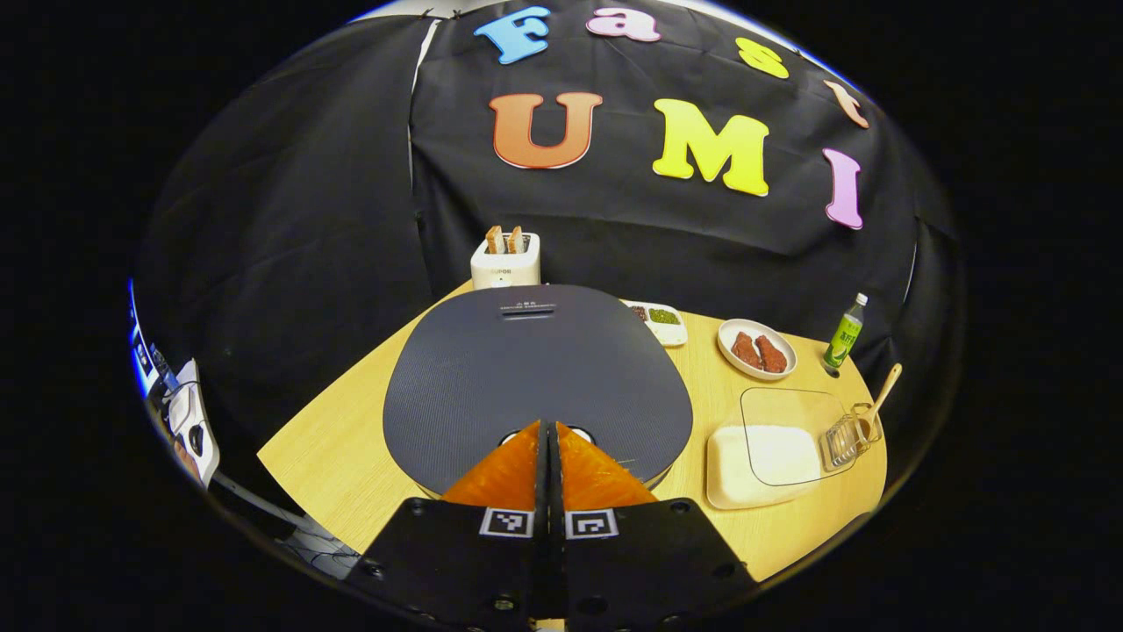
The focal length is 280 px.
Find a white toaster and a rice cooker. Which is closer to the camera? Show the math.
White toaster: at (505, 265), depth ≈ 44.3 cm
Rice cooker: at (535, 373), depth ≈ 17.5 cm
Depths: 17.5 < 44.3
Answer: rice cooker
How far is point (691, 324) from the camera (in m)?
0.554
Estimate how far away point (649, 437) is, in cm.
13.6
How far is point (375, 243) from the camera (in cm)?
65.9
